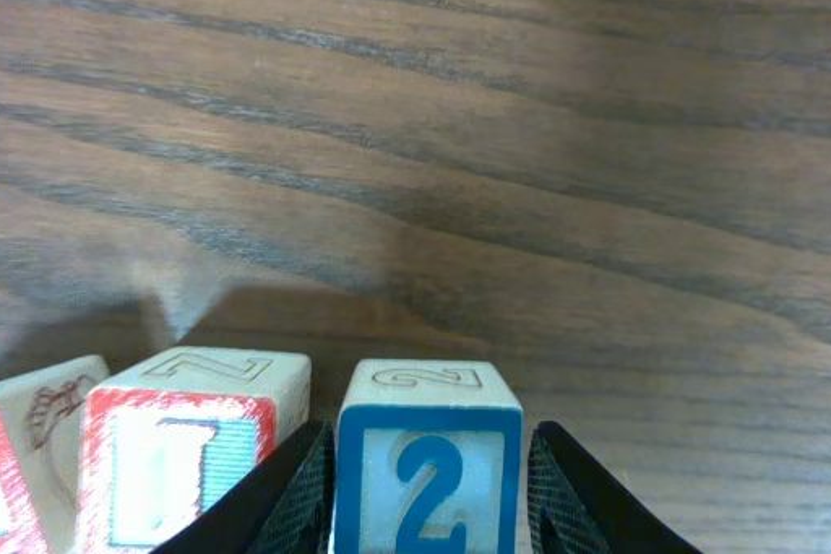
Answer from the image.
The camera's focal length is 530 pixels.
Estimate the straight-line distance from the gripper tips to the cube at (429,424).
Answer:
1.5 centimeters
